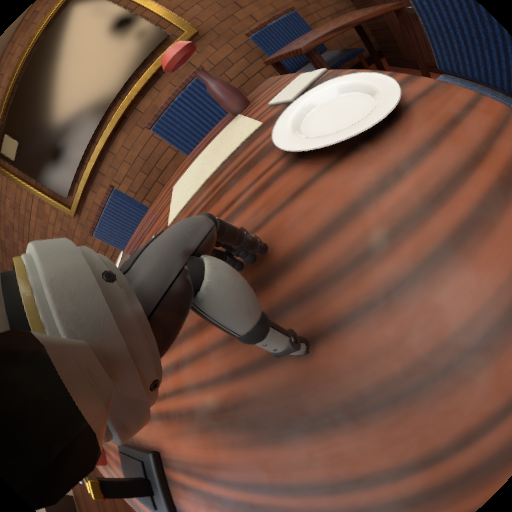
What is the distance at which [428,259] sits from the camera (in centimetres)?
9.1

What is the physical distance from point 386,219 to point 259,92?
615 mm

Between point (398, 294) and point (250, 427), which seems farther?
point (250, 427)

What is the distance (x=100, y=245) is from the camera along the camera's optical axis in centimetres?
218.1

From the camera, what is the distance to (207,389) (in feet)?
0.540

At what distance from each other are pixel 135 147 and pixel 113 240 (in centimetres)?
95.2

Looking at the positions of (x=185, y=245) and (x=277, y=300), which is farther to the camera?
(x=277, y=300)

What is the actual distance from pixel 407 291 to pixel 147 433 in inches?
14.88

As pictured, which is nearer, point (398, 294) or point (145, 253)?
point (145, 253)

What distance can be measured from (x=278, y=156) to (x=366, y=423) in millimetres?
284

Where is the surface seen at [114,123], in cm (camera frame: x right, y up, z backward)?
(-130.5, 122.2, -127.0)

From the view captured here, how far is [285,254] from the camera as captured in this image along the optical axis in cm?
17.1

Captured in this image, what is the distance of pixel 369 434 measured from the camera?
0.070 metres

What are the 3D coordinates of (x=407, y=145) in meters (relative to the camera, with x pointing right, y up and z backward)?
(0.131, 0.095, -0.123)

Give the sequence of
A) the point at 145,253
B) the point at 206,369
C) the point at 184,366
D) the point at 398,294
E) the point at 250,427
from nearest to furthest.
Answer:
the point at 145,253 < the point at 398,294 < the point at 250,427 < the point at 206,369 < the point at 184,366

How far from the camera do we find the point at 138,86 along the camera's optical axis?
44.16 inches

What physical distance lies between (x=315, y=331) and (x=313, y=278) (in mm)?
39

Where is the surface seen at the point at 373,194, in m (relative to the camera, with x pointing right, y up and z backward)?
(0.090, 0.047, -0.134)

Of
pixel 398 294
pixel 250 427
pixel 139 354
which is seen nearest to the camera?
pixel 139 354

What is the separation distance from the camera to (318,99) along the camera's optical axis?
225mm

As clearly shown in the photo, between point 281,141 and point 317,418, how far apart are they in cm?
27.2

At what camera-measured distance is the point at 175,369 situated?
211mm

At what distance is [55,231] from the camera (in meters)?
1.760
